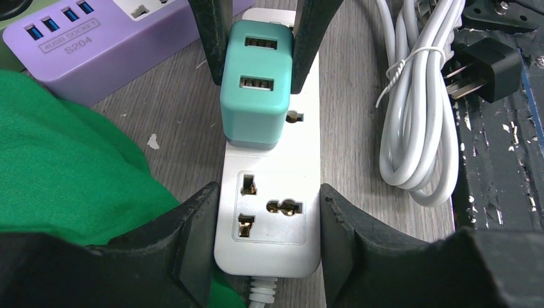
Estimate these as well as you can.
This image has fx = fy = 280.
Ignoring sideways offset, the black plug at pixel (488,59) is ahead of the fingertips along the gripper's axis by 7.7 centimeters.
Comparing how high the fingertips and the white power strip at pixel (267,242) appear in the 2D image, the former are higher.
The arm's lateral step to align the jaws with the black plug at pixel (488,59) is 14.1 centimeters to the right.
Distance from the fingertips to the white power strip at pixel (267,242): 3.3 centimeters.
